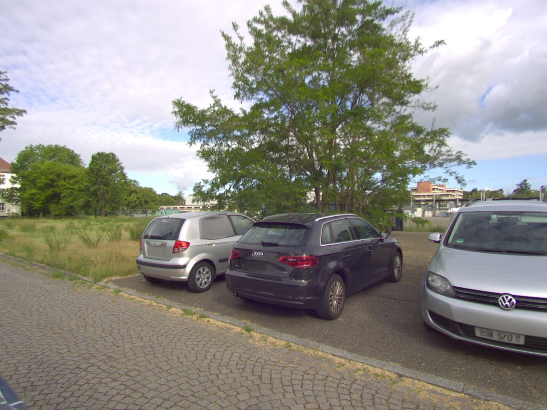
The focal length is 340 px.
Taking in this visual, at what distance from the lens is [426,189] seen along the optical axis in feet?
46.8

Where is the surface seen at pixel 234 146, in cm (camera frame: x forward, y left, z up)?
(1208, 140, 203)

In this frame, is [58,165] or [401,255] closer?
[401,255]

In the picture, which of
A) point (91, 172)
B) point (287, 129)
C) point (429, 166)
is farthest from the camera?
point (91, 172)

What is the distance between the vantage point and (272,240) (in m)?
4.70

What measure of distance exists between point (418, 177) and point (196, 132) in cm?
885

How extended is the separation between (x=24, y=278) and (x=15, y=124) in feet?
189

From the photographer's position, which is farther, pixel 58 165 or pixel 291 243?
pixel 58 165

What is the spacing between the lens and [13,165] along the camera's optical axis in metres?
77.2

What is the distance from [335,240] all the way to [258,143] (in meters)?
8.11

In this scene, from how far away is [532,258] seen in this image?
368 centimetres

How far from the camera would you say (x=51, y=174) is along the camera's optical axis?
6095 cm

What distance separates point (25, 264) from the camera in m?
9.90

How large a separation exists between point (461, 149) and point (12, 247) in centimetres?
1810

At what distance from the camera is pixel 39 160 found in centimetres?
7407

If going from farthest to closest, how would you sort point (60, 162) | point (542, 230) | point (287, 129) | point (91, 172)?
point (60, 162) > point (91, 172) > point (287, 129) > point (542, 230)

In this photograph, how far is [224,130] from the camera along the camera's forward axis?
1134cm

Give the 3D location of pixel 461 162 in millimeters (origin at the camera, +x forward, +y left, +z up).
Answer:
(13547, -7273, 1615)

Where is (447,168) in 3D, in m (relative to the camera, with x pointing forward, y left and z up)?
(15.04, -7.46, 1.53)

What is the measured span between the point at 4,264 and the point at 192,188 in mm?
5881

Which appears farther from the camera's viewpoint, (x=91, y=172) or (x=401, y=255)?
(x=91, y=172)

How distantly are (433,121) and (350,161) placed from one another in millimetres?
6736

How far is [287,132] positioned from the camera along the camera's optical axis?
11.3m
